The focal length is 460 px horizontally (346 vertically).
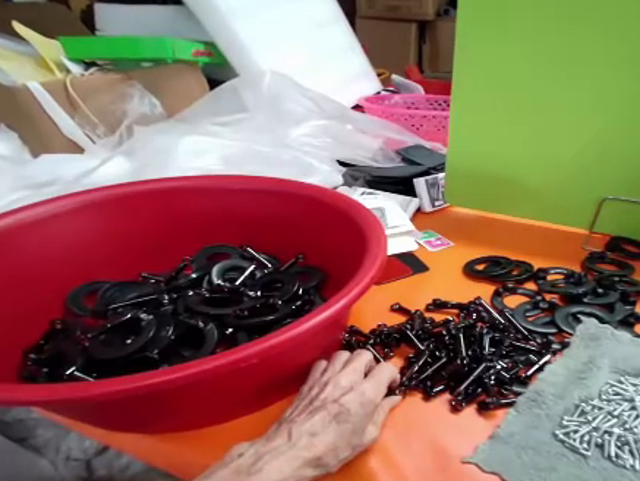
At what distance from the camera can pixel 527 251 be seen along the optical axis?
1.725 feet

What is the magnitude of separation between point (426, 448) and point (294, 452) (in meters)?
0.11

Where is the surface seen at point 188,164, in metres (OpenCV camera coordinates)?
(-0.159, -0.123, 0.659)

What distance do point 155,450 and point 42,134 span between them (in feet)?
1.97

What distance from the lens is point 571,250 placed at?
0.52 m

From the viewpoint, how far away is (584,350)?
1.167 feet

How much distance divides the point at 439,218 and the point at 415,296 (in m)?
0.22

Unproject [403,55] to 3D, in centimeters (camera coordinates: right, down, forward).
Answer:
(34.8, -93.4, 189.3)

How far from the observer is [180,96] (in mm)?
837

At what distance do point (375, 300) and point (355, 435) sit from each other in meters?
0.22

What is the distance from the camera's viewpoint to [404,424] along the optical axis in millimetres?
328

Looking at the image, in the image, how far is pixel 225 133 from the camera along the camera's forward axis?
0.68 m

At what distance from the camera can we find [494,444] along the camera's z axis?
29.3 centimetres

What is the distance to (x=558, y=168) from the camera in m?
0.55

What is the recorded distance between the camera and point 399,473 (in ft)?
0.95

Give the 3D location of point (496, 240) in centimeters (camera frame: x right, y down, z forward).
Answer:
(23.0, -0.1, 56.4)
